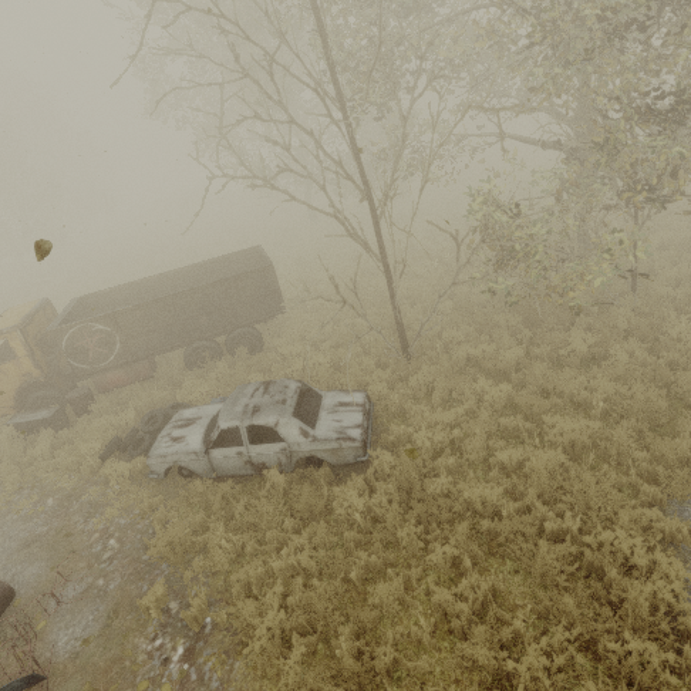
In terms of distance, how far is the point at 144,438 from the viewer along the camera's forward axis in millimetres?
10408

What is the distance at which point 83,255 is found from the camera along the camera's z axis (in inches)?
1347

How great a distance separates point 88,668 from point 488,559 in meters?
5.49

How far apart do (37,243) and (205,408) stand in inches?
346

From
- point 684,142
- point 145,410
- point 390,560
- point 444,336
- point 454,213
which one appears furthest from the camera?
point 454,213

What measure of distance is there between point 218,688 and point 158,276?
442 inches

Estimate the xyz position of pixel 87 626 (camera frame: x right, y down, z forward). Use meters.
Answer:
(-3.75, 4.03, 6.73)

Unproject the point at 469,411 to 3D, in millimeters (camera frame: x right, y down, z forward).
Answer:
(2349, 1226, 8905)

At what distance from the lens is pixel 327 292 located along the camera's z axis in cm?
1569

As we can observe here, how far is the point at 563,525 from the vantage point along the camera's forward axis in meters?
6.40

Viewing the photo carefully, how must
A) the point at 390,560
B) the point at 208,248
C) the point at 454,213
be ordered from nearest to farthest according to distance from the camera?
the point at 390,560 < the point at 454,213 < the point at 208,248

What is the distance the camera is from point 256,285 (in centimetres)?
1224

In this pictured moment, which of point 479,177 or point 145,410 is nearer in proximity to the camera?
point 145,410

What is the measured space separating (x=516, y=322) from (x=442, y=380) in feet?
9.42

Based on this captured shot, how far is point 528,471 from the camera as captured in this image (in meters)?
7.24

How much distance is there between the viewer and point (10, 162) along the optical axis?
30.7m

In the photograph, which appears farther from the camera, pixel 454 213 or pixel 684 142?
pixel 454 213

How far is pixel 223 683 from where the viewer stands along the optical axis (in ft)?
18.8

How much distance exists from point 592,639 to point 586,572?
0.84 m

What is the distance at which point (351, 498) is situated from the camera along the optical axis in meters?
7.12

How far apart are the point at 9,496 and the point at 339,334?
27.9ft

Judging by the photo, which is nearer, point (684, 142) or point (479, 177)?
point (684, 142)
